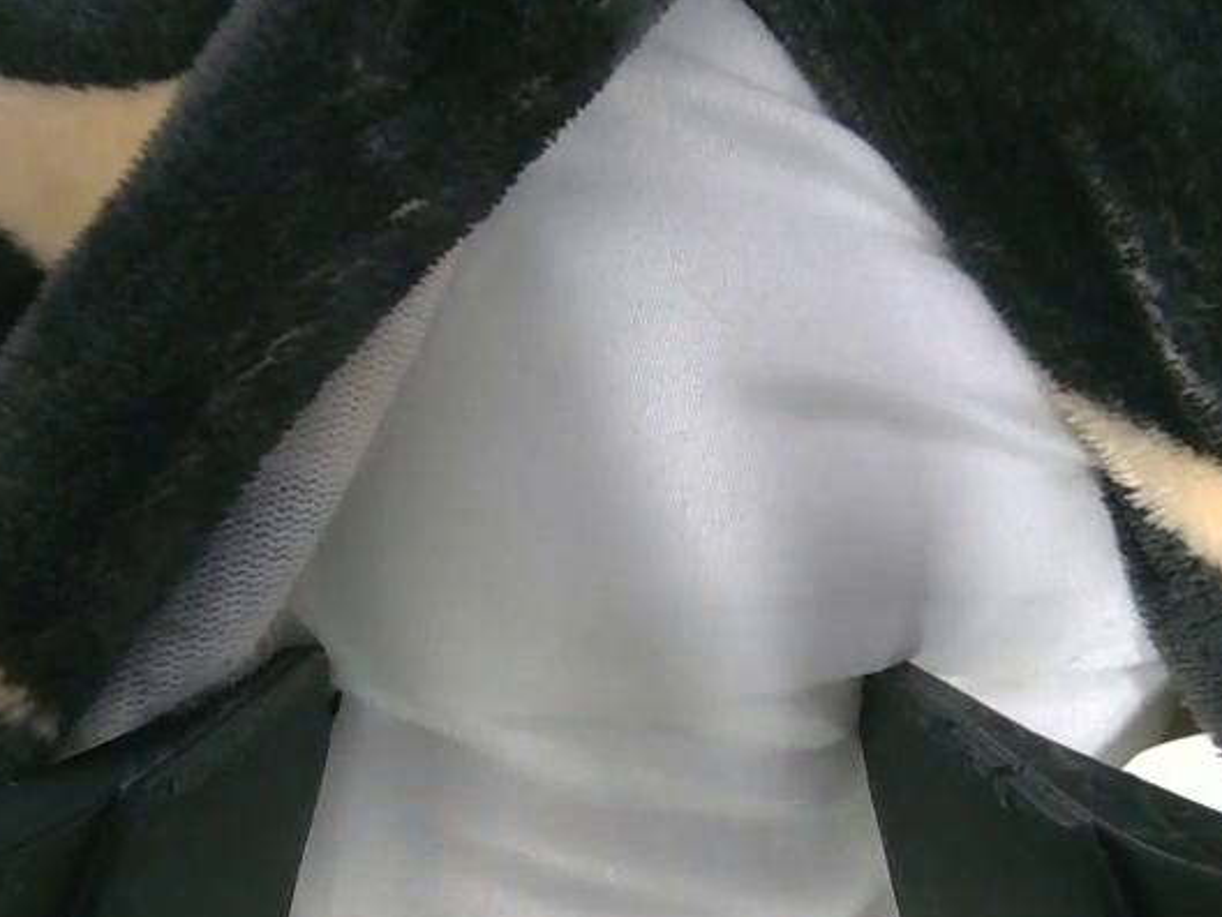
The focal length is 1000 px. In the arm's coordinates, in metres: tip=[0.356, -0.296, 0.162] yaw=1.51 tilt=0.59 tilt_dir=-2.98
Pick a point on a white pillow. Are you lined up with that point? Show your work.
White pillow: at (671, 433)
Spot straight below the gripper: (592, 671)
Offset right in the picture ≈ 0.012 m
Offset up in the picture ≈ 0.037 m
Picture right, in the arm's axes = (cos(yaw), sin(yaw)) = (cos(1.51), sin(1.51)) = (0.061, 0.998)
Picture up, in the arm's axes = (-sin(yaw), cos(yaw)) = (-0.998, 0.061)
Move = offset right × picture right + offset up × picture up = 0.012 × (0.061, 0.998) + 0.037 × (-0.998, 0.061) = (-0.036, 0.014) m
Target = tip + move = (0.356, -0.296) + (-0.036, 0.014) = (0.320, -0.282) m
Distance to move = √((-0.036)² + 0.014²) = 0.039 m
Lined up (within 0.02 m)? 0.039 ≥ 0.02, so no
